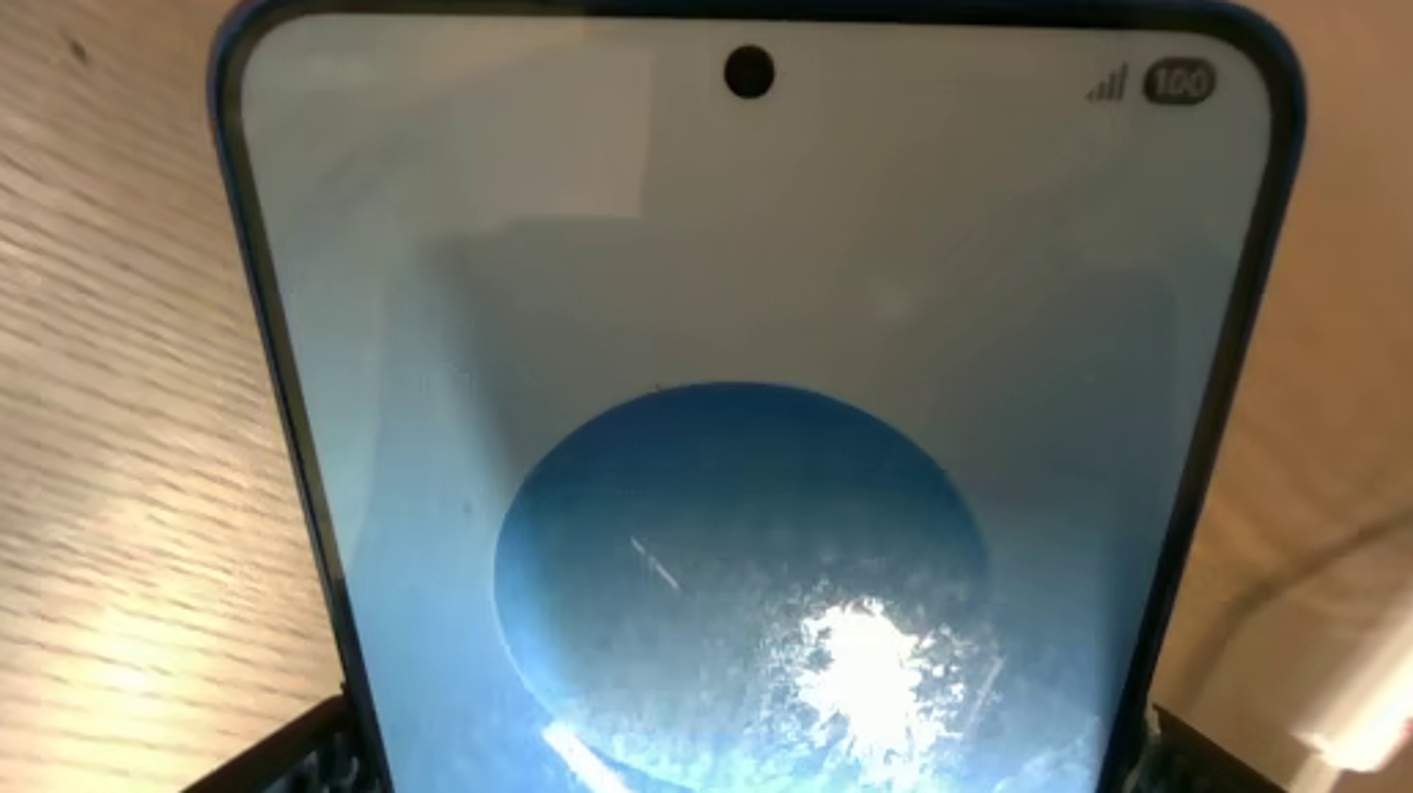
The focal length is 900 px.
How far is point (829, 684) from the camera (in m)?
0.08
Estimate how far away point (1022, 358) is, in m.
0.07
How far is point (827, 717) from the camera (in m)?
0.08
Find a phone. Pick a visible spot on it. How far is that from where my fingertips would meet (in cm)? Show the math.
Where the fingertips would meet: at (742, 753), depth ≈ 9.5 cm
Phone: at (758, 273), depth ≈ 6.7 cm
Ahead = object depth - fingertip depth = 6.7 - 9.5 = -2.8 cm
Right of the fingertips ≈ 0.2 cm
Down from the fingertips ≈ -4.6 cm
Straight-line distance = sqrt(ahead^2 + right^2 + down^2) = sqrt((-2.8)^2 + 0.2^2 + (-4.6)^2) = 5.4 cm
